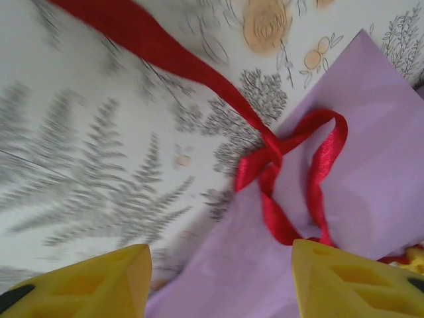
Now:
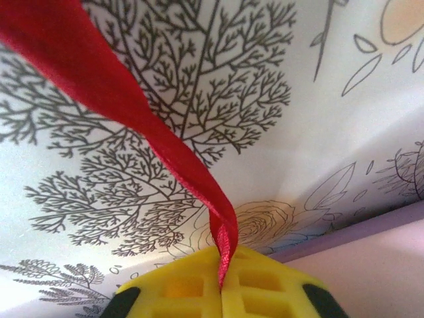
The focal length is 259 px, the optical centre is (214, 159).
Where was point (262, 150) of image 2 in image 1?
[284, 117]
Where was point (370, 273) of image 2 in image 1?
[359, 162]
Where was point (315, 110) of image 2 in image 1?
[297, 96]
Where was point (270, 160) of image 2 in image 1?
[289, 120]
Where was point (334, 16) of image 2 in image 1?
[290, 70]
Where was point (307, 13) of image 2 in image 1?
[282, 73]
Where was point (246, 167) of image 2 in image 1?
[280, 125]
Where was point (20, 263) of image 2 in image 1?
[207, 191]
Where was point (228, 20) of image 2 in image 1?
[263, 83]
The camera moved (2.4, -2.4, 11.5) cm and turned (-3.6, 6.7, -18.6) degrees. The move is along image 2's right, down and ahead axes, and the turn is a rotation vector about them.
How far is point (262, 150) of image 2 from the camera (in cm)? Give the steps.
Same point in image 1: (284, 117)
Lens distortion: small
Without the rotation = (284, 117) rotated by (3.6, -6.7, 18.6) degrees = (265, 121)
Disparity in y = 121 - 150 = -29 px
Pixels from centre = 121 - 159 = -38 px
Depth = (focal length × move down - pixels from centre × move ahead) / disparity = (259 × (-2.4) - (-38) × 11.5) / (-29) = (-621.6 - (-437)) / (-29) = -184.6 / (-29) = 6.4 cm
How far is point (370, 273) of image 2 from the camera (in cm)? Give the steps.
Same point in image 1: (359, 162)
Lens distortion: small
Without the rotation = (359, 162) rotated by (3.6, -6.7, 18.6) degrees = (316, 185)
Disparity in y = 185 - 273 = -88 px
Pixels from centre = 185 - 159 = 26 px
Depth = (focal length × move down - pixels from centre × move ahead) / disparity = (259 × (-2.4) - 26 × 11.5) / (-88) = (-621.6 - 299) / (-88) = -920.6 / (-88) = 10.5 cm
